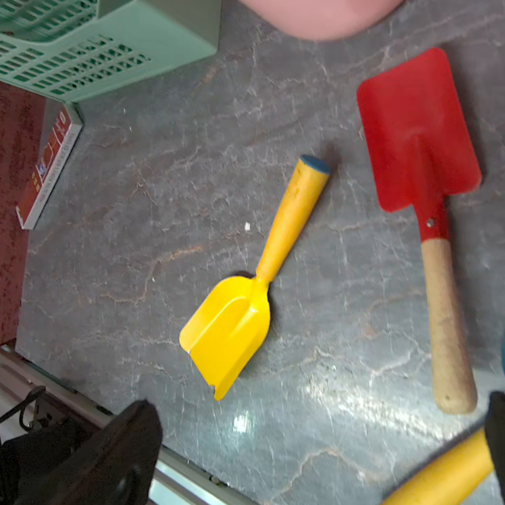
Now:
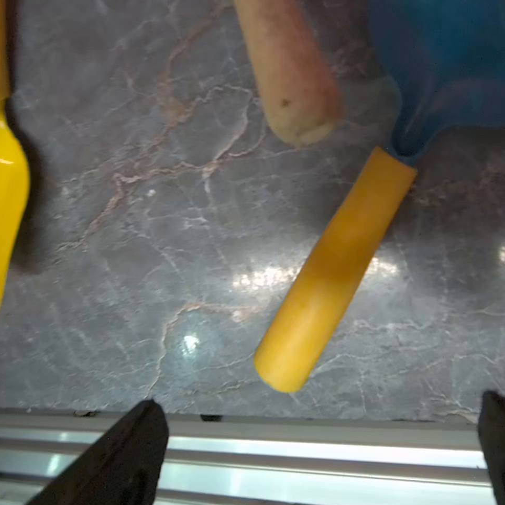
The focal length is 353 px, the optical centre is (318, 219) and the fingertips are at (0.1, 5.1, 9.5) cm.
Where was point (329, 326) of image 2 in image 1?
out of view
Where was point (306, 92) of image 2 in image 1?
[460, 397]
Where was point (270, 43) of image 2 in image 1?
[446, 361]
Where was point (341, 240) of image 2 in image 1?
[453, 471]
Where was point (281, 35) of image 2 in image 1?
[453, 359]
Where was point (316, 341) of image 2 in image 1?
out of view
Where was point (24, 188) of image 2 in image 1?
[264, 331]
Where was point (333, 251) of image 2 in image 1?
[446, 476]
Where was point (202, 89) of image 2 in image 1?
[388, 328]
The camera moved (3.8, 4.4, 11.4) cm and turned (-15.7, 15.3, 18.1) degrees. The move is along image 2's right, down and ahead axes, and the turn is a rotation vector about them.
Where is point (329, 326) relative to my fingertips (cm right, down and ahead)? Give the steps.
In image 1: out of view, so can't triangulate
Estimated depth ≈ 13.9 cm
Right of the camera ≈ 0.5 cm
Down from the camera ≈ 3.9 cm
Offset = (right, down, depth) - fingertips = (0.5, 3.9, 13.9) - (0.1, 5.1, 9.5) = (0.4, -1.2, 4.4) cm
If I closed now, would that point be between the fingertips? no
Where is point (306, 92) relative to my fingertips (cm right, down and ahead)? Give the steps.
In image 1: (460, 397)
Lens distortion: small, but non-square pixels can throw off triangulation
Estimated depth ≈ 9.3 cm
Right of the camera ≈ -0.3 cm
Down from the camera ≈ -3.1 cm
Offset = (right, down, depth) - fingertips = (-0.3, -3.1, 9.3) - (0.1, 5.1, 9.5) = (-0.4, -8.2, -0.2) cm
If I closed now, would that point be between the fingertips? no
